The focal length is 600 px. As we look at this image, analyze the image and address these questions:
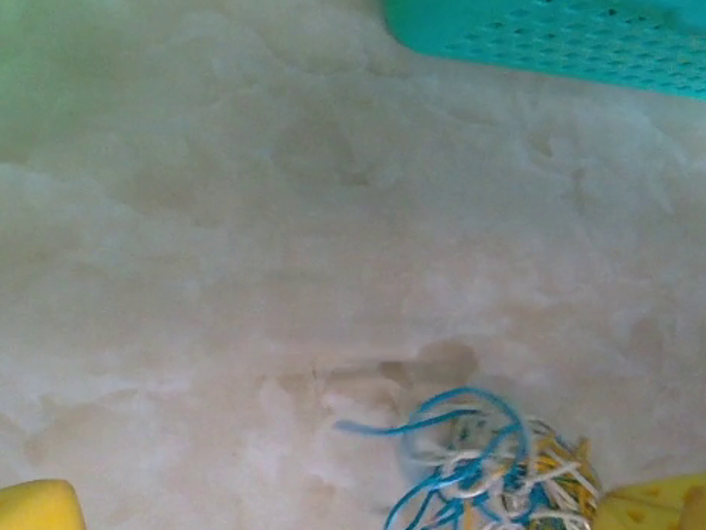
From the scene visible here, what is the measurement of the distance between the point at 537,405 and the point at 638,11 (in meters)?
0.146

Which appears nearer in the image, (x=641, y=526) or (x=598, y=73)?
(x=641, y=526)

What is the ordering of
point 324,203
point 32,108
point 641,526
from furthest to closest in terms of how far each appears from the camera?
point 324,203, point 32,108, point 641,526

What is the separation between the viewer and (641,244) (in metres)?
0.263

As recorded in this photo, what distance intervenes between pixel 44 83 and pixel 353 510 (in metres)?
0.168

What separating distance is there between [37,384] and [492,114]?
190 mm

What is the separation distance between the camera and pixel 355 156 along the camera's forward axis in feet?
0.723

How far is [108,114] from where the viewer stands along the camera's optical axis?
0.193m

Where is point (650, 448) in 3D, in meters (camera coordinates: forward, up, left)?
(0.247, -0.079, -0.128)

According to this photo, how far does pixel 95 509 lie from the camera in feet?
0.566

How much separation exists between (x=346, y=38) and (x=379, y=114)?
1.21 inches

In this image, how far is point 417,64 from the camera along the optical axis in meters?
0.236

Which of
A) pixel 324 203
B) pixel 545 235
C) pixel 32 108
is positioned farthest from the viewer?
pixel 545 235

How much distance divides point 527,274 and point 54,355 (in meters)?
0.171

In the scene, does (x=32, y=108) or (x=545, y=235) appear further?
(x=545, y=235)

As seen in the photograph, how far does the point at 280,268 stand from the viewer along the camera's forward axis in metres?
0.204

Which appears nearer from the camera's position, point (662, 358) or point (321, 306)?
point (321, 306)

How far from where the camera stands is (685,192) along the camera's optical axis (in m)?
0.278

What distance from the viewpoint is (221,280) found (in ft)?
0.644

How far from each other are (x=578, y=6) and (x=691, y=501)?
0.452 feet

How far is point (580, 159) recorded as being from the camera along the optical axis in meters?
0.258

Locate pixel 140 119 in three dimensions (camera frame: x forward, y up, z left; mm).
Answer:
(196, 46, 68)

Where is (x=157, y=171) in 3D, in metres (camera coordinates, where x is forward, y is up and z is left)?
(0.195, 0.030, 0.062)
